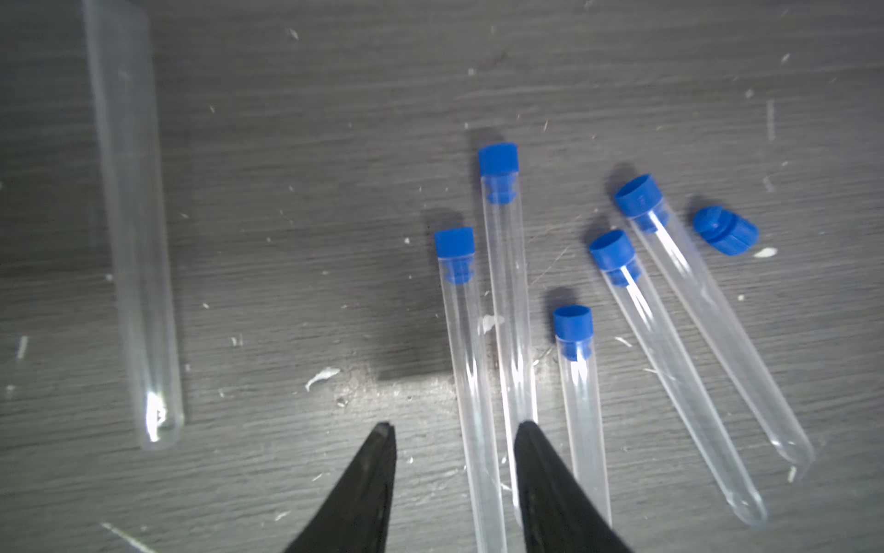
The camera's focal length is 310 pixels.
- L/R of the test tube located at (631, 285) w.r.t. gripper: right
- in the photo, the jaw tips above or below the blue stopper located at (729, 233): below
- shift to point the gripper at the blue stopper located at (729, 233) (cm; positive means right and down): (11.9, -4.1)
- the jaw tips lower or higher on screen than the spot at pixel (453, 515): higher
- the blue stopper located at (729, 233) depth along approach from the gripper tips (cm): 6.0
